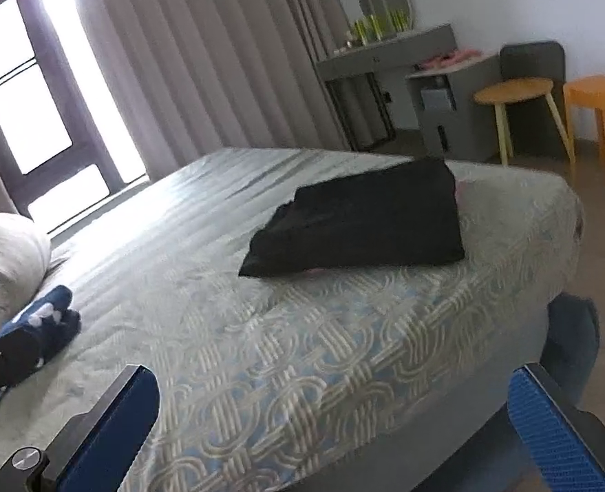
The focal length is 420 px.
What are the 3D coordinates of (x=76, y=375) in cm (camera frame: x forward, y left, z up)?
(59.6, 36.5, -20.4)

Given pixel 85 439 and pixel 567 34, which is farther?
pixel 567 34

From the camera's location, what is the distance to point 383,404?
374 millimetres

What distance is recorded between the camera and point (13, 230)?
1.195 m

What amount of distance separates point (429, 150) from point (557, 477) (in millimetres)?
2259

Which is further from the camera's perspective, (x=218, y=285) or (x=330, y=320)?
(x=218, y=285)

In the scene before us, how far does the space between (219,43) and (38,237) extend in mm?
1643

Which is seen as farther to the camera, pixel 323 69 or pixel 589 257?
pixel 323 69

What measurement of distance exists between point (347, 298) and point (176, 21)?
7.812 feet

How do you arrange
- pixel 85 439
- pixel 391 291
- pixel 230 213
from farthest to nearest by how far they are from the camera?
pixel 230 213 > pixel 391 291 > pixel 85 439

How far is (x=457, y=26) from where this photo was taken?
75.85 inches

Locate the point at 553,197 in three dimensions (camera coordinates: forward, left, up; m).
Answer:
(0.468, -0.313, 0.061)

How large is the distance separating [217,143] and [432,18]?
1449 millimetres

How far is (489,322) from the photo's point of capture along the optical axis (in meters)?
0.420

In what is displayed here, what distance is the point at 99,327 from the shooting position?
721mm

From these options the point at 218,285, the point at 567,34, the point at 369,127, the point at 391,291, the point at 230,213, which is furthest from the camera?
the point at 369,127

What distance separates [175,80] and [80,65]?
0.642 m

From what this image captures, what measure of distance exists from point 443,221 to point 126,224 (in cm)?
120.5

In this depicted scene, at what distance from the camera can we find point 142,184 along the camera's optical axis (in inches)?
96.04

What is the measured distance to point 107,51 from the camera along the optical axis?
211.3cm

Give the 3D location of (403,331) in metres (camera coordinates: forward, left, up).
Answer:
(0.392, -0.095, -0.081)

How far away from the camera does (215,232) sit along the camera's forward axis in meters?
0.892

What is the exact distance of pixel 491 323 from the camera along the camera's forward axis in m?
0.423
